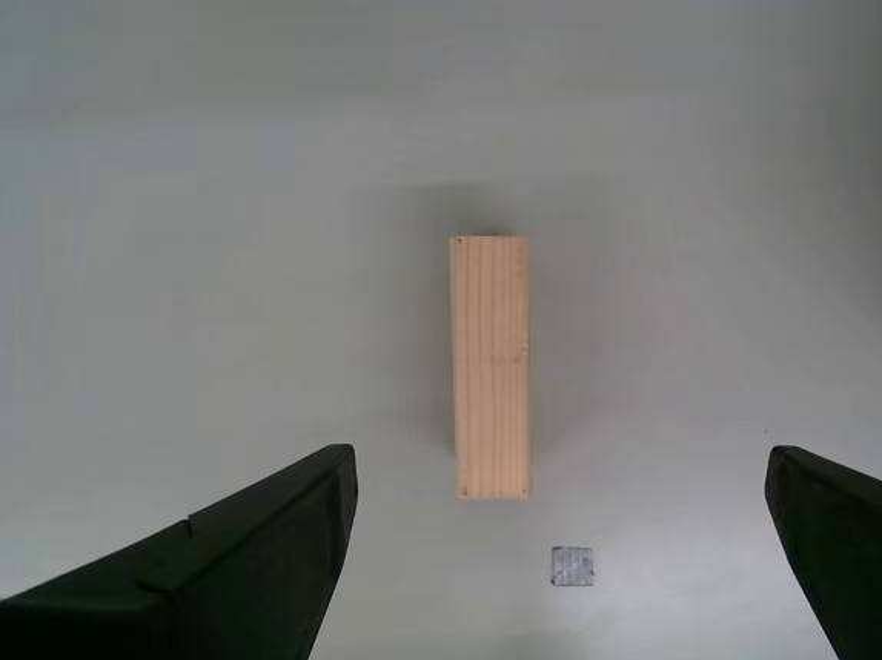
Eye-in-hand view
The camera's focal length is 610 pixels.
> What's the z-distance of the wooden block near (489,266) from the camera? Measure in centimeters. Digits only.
27.7
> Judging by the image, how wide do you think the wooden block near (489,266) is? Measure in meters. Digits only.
0.034
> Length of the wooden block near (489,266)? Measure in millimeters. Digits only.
122
